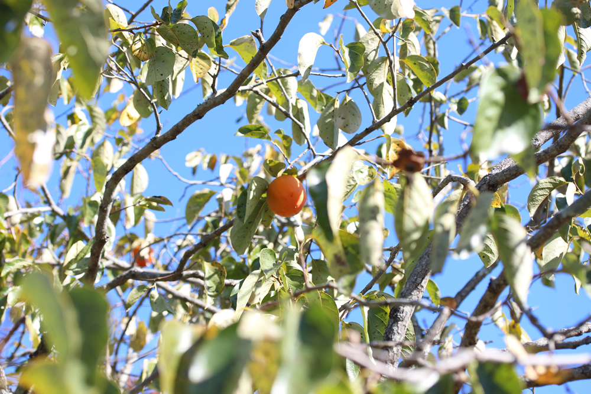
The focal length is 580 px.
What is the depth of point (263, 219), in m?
0.943
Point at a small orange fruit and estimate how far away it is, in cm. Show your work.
Position in the image: (286, 196)
Edge pixels: (285, 217), (287, 175)
Apparent size = sqrt((287 - 285)^2 + (217 - 175)^2) = 42 px
Real size: about 6.1 cm
Depth = focal length * real size / apparent size = 580 * 6.1 / 42 = 84.2 cm
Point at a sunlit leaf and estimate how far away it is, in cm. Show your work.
Position in the image: (308, 52)
Edge pixels: (302, 80), (314, 33)
Apparent size = sqrt((314 - 302)^2 + (80 - 33)^2) = 49 px
Real size: about 7.2 cm
Depth = focal length * real size / apparent size = 580 * 7.2 / 49 = 85.2 cm
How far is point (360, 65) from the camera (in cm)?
90.4
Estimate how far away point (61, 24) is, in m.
0.428
